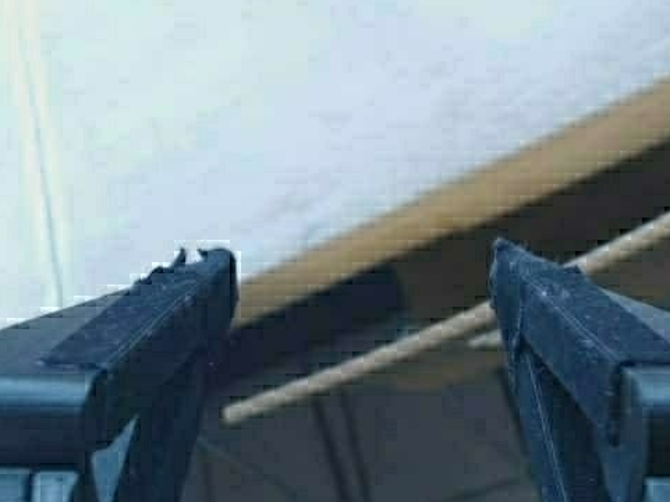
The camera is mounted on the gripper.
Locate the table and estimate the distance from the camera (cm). (394,71), 59 centimeters
